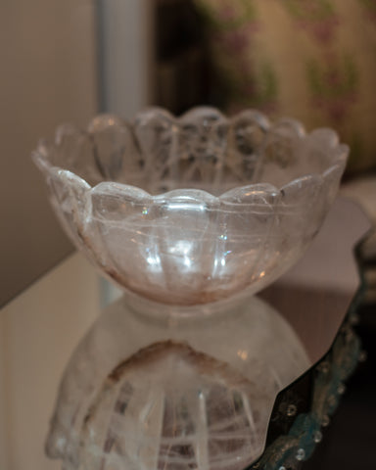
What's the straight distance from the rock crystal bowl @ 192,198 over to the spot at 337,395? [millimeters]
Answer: 120
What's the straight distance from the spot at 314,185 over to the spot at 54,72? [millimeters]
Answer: 228
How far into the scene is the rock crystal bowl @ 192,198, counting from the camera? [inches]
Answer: 16.5
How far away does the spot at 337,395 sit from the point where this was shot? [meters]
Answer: 0.463
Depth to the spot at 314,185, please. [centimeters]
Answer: 44.3
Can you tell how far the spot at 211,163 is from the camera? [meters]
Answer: 0.575
